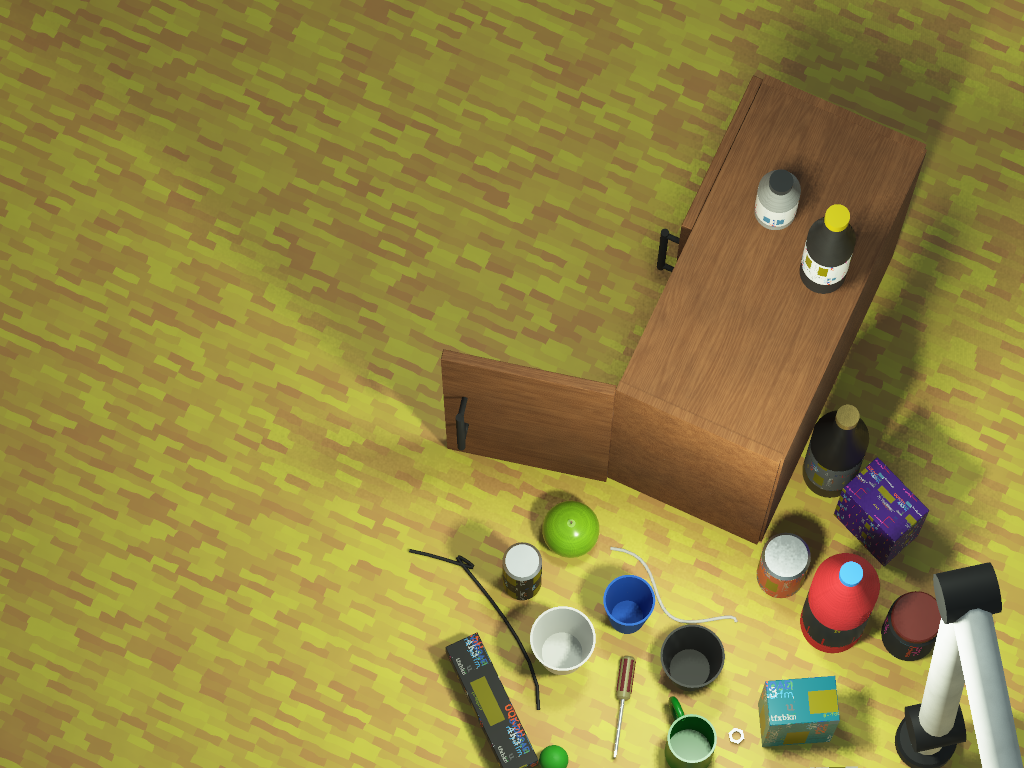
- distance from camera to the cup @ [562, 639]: 5.17 m
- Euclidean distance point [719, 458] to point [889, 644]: 0.44 m
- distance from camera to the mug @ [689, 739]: 5.14 m
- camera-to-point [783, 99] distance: 4.89 m
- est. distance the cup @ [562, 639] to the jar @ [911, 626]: 0.48 m
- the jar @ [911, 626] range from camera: 5.05 m
